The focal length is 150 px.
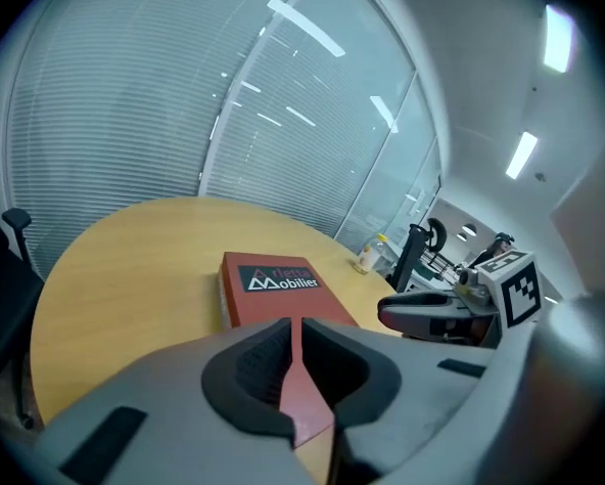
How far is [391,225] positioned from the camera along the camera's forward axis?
6.825 ft

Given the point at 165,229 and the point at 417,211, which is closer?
the point at 165,229

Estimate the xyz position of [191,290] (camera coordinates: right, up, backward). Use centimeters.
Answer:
(-18.6, -8.0, -21.9)

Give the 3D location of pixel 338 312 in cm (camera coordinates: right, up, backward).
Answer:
(5.6, -10.6, -22.0)

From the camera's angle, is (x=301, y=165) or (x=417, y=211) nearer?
(x=301, y=165)

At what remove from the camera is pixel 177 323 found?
161 mm

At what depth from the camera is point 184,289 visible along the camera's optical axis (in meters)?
0.21

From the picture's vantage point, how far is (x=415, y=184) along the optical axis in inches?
72.31

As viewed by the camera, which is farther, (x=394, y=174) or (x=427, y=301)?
(x=394, y=174)

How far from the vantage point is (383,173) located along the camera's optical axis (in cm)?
127.8

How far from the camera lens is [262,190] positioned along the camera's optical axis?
2.571 ft

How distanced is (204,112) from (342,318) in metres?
0.80

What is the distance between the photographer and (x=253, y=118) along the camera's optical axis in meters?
0.55

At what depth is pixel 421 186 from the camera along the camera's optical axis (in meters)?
2.02

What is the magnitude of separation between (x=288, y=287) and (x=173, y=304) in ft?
0.59

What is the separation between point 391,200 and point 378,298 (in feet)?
5.16

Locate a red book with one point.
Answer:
[297, 335]

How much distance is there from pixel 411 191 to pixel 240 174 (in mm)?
2218
